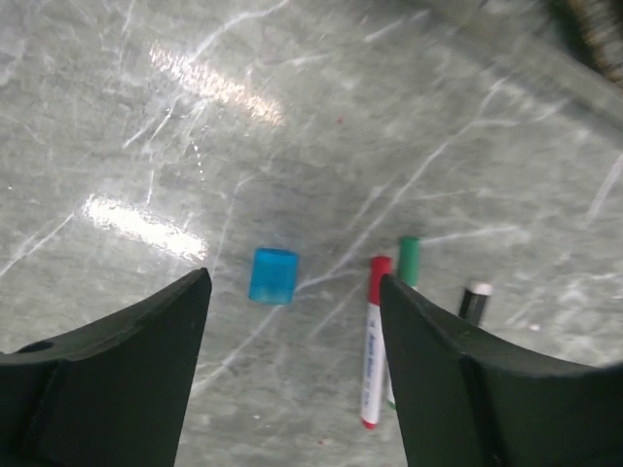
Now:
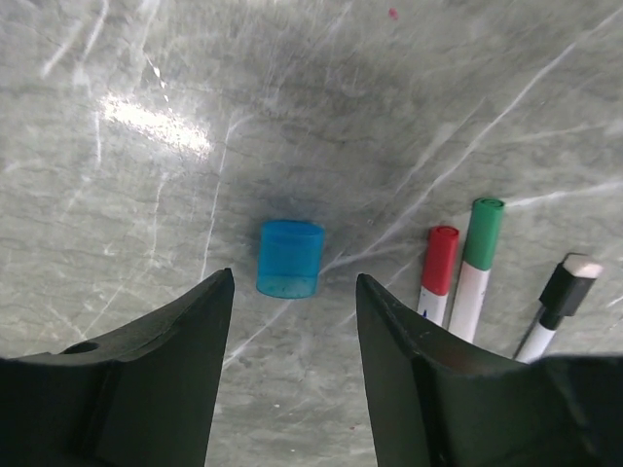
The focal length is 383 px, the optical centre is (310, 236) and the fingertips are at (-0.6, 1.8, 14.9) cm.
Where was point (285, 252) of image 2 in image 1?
[271, 268]
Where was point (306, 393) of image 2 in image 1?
[282, 404]
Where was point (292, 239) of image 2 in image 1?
[276, 258]
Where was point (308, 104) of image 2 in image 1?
[289, 171]
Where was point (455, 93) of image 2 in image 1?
[380, 168]
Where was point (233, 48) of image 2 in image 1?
[244, 136]
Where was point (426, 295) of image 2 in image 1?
[374, 309]
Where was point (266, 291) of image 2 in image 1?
[255, 298]
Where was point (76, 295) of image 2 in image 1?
[108, 306]
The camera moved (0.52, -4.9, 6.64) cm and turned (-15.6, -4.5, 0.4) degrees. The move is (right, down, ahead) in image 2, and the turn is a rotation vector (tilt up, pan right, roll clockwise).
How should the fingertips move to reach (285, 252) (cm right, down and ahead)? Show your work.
In image 1: (271, 268)
Lens distortion: small
Corrected for the turn = (271, 268) rotated by (15.6, 4.5, -0.4) degrees = (301, 163)
Parallax in y = 163 − 252 = -89 px
Pixels from centre = 163 − 236 = -73 px
Depth = (focal length × move down − pixels from centre × move ahead) ÷ parallax = (383 × (-4.9) − (-73) × 6.64) ÷ (-89) = (-1876.7 − (-484.72)) ÷ (-89) = -1391.98 ÷ (-89) = 15.6 cm
Right of the camera = (x − centre x) × depth ÷ focal length = (285 − 310) × 15.6 ÷ 383 = -1.0 cm
Down from the camera = (y − centre y) × depth ÷ focal length = (252 − 236) × 15.6 ÷ 383 = 0.7 cm
From the fingertips = (right, down, depth) − fingertips = (-1.0, 0.7, 15.6) − (-0.6, 1.8, 14.9) = (-0.4, -1.1, 0.7) cm
Would closing now pinch that exact spot? maybe
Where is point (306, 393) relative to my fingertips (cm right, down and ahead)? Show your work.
In image 1: (282, 404)
Lens distortion: small
Corrected for the turn = (282, 404) rotated by (15.6, 4.5, -0.4) degrees = (314, 290)
Parallax in y = 290 − 393 = -103 px
Pixels from centre = 290 − 236 = 54 px
Depth = (focal length × move down − pixels from centre × move ahead) ÷ parallax = (383 × (-4.9) − 54 × 6.64) ÷ (-103) = (-1876.7 − 358.56) ÷ (-103) = -2235.26 ÷ (-103) = 21.7 cm
Right of the camera = (x − centre x) × depth ÷ focal length = (306 − 310) × 21.7 ÷ 383 = -0.2 cm
Down from the camera = (y − centre y) × depth ÷ focal length = (393 − 236) × 21.7 ÷ 383 = 8.9 cm
From the fingertips = (right, down, depth) − fingertips = (-0.2, 8.9, 21.7) − (-0.6, 1.8, 14.9) = (0.4, 7.1, 6.8) cm
Would closing now pinch that exact spot? no
